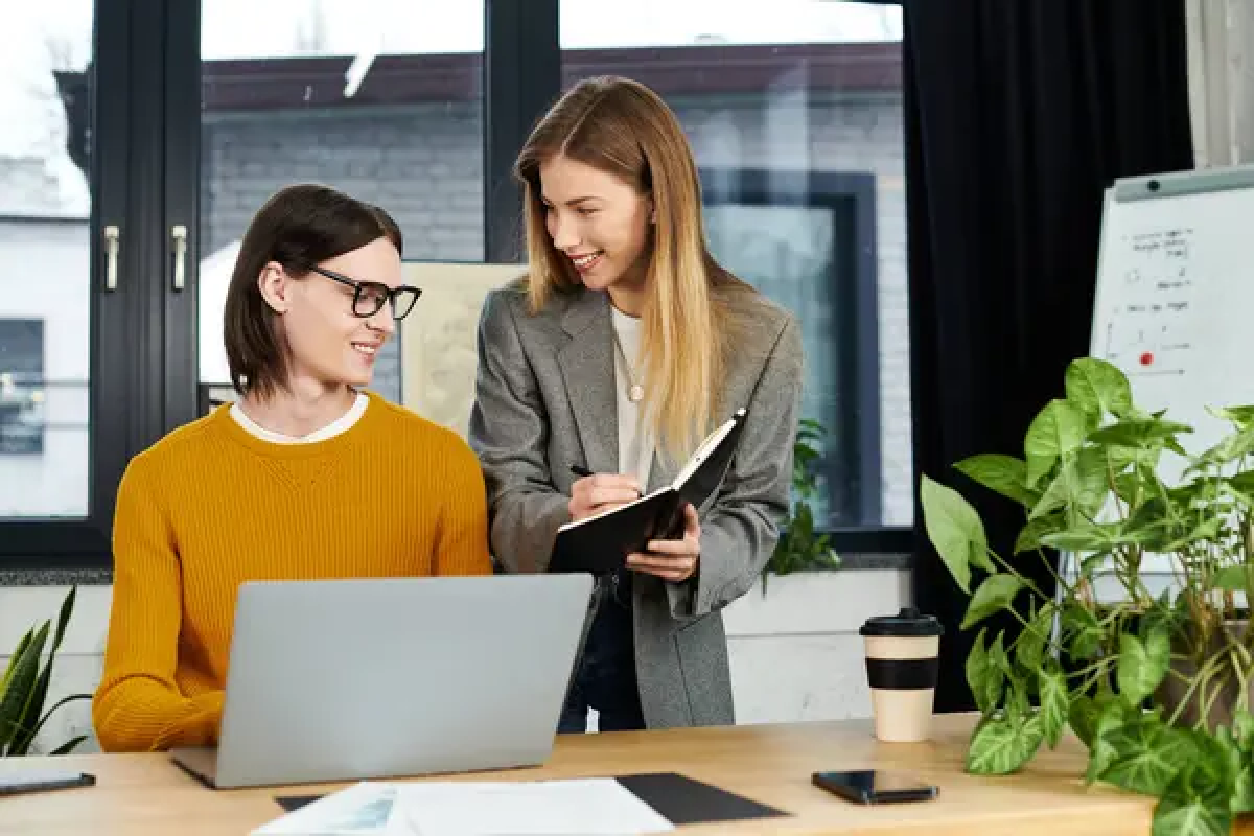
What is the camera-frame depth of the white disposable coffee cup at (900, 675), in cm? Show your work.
Edge pixels: (899, 611), (919, 742)
Real size across the view ≈ 13.8 cm
Size in pixels = √((919 − 899)² + (742 − 611)²) = 133 px
Focal length ≈ 1540 px
Depth = focal length × real size / size in pixels = 1540 × 13.8 / 133 = 159.8 cm
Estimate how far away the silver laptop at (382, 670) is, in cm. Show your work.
Edge pixels: (170, 754), (554, 740)
Real size across the view ≈ 31.9 cm
Size in pixels = √((554 − 170)² + (754 − 740)²) = 384 px
Depth = focal length × real size / size in pixels = 1540 × 31.9 / 384 = 127.9 cm
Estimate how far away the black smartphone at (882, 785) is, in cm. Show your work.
Edge pixels: (815, 786), (937, 787)
Real size across the view ≈ 10.2 cm
Size in pixels = √((937 − 815)² + (787 − 786)²) = 122 px
Depth = focal length × real size / size in pixels = 1540 × 10.2 / 122 = 128.8 cm
